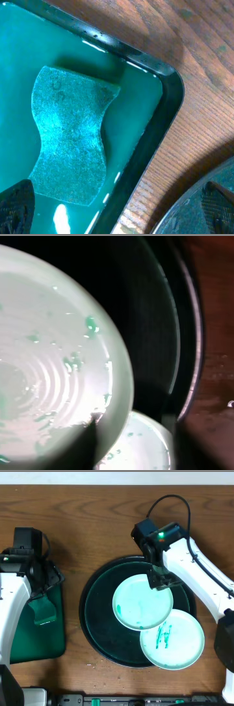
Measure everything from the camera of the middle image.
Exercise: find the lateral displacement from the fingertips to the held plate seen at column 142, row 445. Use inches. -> From here, 0.5 inches right.
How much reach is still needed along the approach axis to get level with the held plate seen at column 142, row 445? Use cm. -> Approximately 8.6 centimetres.
